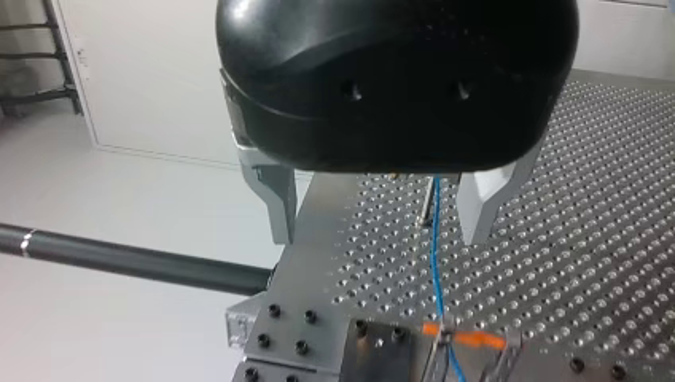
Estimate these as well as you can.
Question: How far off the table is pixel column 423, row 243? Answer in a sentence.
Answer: Its height is 0 mm.

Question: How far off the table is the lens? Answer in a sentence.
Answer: It's 320 mm up.

